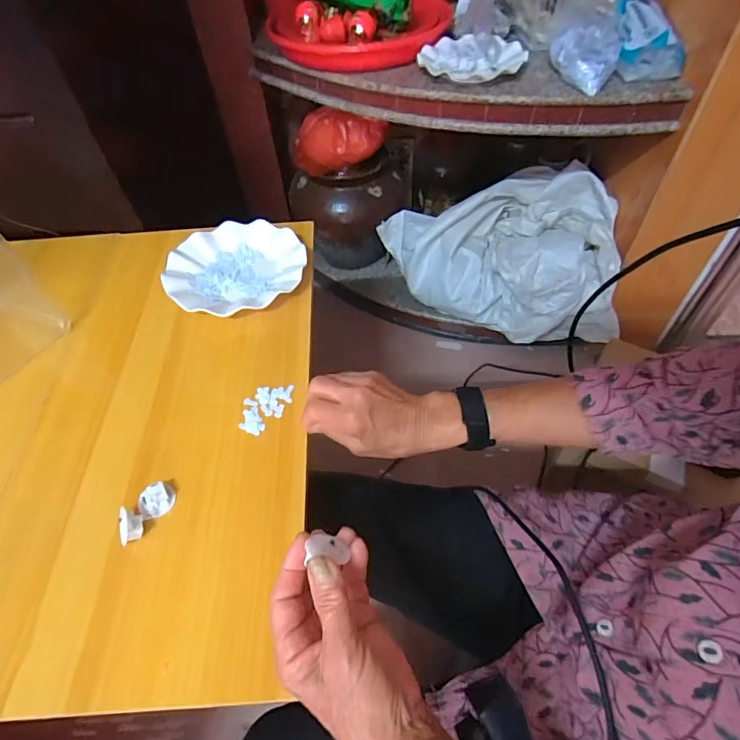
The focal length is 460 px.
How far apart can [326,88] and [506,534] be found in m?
0.851

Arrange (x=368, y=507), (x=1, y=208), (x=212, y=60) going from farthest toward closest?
(x=212, y=60)
(x=1, y=208)
(x=368, y=507)

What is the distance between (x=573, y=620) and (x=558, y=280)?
0.741m

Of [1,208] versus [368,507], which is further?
[1,208]

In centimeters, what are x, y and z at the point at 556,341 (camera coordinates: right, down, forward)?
(45.5, -7.0, 111.9)

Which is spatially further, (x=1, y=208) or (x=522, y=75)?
(x=522, y=75)

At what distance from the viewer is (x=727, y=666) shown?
0.270 metres

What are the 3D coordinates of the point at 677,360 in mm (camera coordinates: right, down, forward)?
(260, -8, 387)

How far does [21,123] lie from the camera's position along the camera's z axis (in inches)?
23.16

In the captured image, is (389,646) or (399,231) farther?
(399,231)

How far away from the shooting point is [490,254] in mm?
1085

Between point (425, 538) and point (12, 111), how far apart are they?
73.2cm

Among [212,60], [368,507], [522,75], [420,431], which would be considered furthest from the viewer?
[212,60]

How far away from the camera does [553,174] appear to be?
1032 mm

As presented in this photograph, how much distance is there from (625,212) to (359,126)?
1.951 feet

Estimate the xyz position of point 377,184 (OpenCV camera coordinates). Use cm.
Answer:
(1.9, -45.2, 111.7)

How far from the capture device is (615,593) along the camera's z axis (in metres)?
0.369

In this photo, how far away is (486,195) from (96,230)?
0.773 meters

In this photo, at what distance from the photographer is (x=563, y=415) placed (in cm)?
41.1

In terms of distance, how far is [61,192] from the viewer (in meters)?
0.665

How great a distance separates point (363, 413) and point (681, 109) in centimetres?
75.5

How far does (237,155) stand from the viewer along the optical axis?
1179 millimetres

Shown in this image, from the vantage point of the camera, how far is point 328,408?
0.422 m
